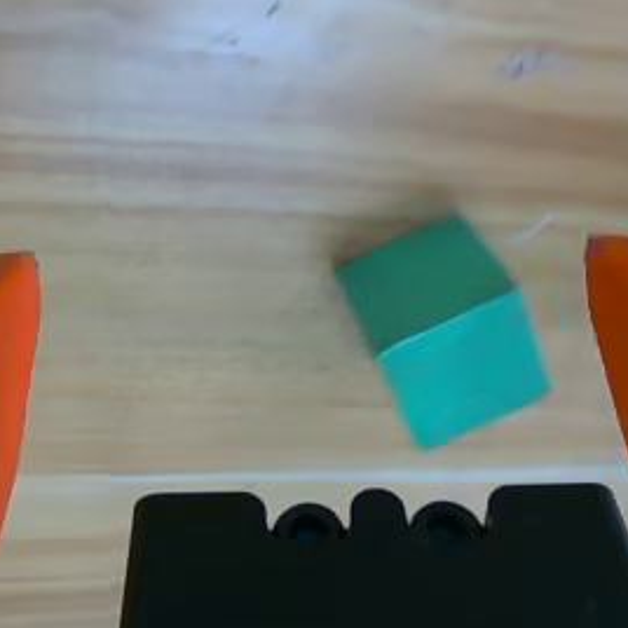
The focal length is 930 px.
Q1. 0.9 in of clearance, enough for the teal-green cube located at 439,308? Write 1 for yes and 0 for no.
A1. 0

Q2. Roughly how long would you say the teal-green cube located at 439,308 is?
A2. I'd say 2.2 in.

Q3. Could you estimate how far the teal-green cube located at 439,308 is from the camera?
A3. Estimated at 9.3 in.

